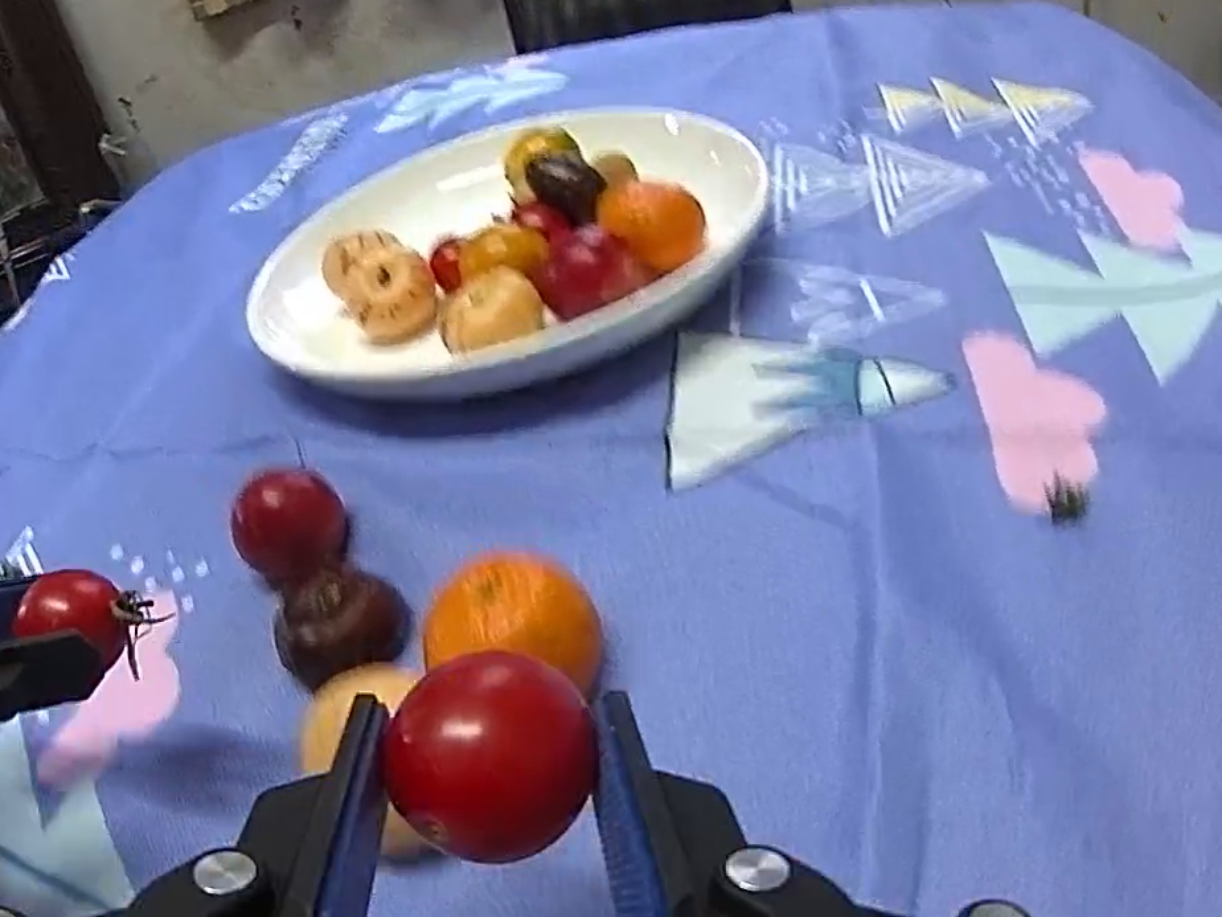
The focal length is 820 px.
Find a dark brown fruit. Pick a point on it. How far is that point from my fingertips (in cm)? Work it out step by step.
Where the fingertips would meet: pixel (500, 736), depth ~ 12.9 cm
Dark brown fruit: pixel (339, 618), depth ~ 23.6 cm
Forward = object depth - fingertip depth = 23.6 - 12.9 = 10.7 cm
Right of the fingertips ~ -4.7 cm
Down from the fingertips ~ -0.5 cm
Distance = sqrt(forward**2 + right**2 + down**2) = sqrt(10.7**2 + (-4.7)**2 + (-0.5)**2) = 11.7 cm
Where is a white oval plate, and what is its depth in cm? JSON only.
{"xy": [441, 195], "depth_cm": 45.6}
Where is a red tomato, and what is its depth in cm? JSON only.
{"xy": [492, 756], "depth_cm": 10.4}
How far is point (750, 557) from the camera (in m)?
0.230
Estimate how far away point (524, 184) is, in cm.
39.5
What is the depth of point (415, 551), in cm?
27.3
